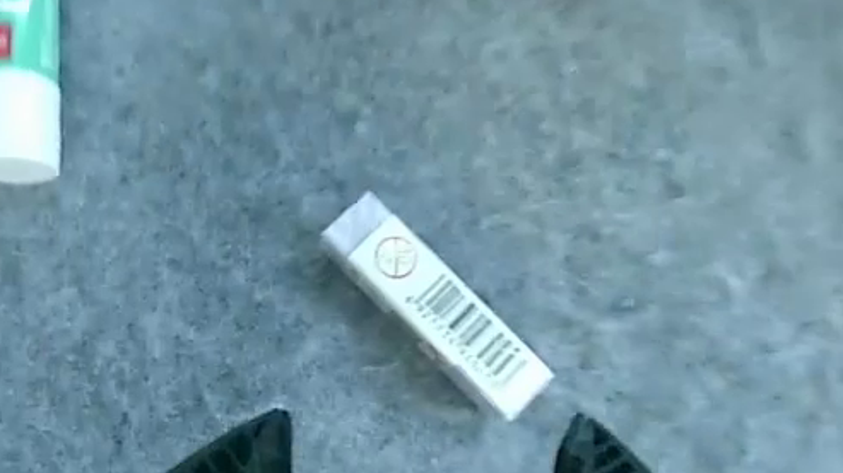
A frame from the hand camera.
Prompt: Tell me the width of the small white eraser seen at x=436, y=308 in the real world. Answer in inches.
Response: Approximately 0.6 inches

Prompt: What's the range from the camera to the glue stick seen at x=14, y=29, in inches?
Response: Approximately 7.0 inches

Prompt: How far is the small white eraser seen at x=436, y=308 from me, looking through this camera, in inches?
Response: Approximately 6.8 inches

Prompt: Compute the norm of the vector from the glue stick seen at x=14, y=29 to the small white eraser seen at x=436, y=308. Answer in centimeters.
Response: Approximately 11.5 centimeters

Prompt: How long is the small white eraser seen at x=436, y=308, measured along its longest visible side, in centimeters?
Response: Approximately 6.0 centimeters

